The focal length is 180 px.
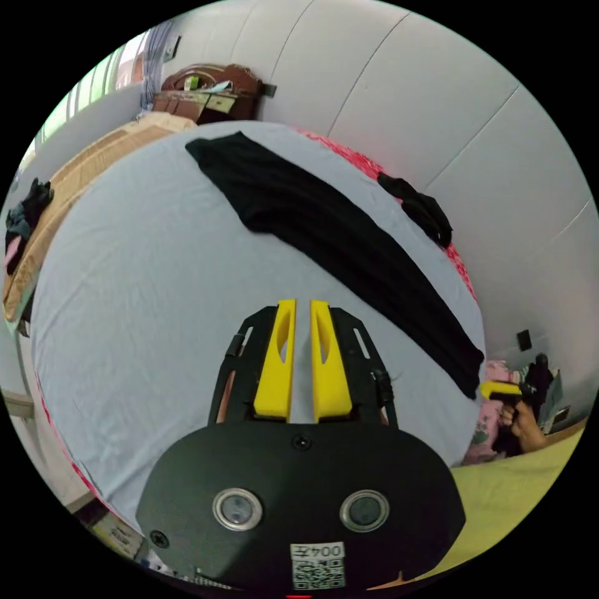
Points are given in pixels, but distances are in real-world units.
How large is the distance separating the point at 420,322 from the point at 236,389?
1.361 ft

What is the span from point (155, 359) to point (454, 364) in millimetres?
666

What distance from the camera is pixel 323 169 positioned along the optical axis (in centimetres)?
48.8

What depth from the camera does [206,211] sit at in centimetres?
28.5

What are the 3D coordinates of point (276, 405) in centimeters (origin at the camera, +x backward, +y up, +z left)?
(-6.2, -3.9, 1.1)

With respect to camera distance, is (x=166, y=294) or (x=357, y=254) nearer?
(x=166, y=294)

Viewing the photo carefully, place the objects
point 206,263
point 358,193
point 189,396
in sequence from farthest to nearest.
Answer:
point 358,193 > point 206,263 > point 189,396

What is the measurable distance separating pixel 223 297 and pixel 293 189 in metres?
0.274

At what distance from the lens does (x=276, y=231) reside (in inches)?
11.79

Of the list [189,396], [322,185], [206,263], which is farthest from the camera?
[322,185]

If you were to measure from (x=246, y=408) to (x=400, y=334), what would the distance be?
0.347m

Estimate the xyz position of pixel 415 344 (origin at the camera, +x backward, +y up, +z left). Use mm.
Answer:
(-335, -85, -247)

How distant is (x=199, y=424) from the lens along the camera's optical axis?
0.159 meters

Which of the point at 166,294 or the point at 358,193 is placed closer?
the point at 166,294

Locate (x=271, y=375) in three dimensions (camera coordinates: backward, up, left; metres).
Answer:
(-0.073, -0.031, 0.014)

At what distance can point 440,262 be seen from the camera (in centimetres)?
55.0

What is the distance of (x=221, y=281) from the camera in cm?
24.4

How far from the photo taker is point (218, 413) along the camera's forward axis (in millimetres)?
58

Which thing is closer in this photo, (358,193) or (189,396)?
(189,396)

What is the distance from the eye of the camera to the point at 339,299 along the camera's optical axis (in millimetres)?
293

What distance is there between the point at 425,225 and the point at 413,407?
2.167 ft

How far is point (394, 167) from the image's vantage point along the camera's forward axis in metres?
0.715
